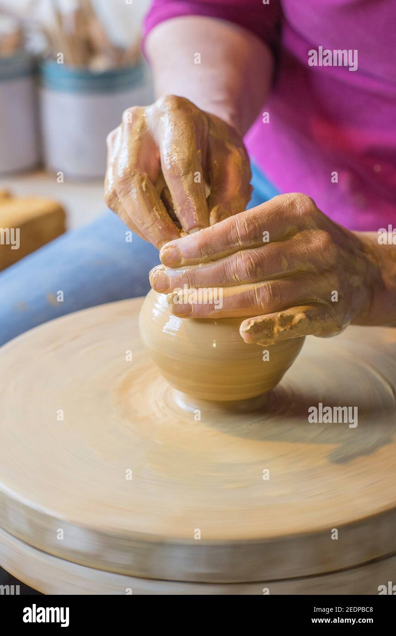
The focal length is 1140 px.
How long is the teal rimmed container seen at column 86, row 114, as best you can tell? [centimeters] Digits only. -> 20
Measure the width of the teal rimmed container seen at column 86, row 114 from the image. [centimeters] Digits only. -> 14
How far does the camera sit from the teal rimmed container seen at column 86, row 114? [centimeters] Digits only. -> 187
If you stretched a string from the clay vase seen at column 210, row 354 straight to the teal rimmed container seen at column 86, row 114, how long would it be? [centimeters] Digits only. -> 127
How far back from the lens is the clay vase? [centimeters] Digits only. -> 67
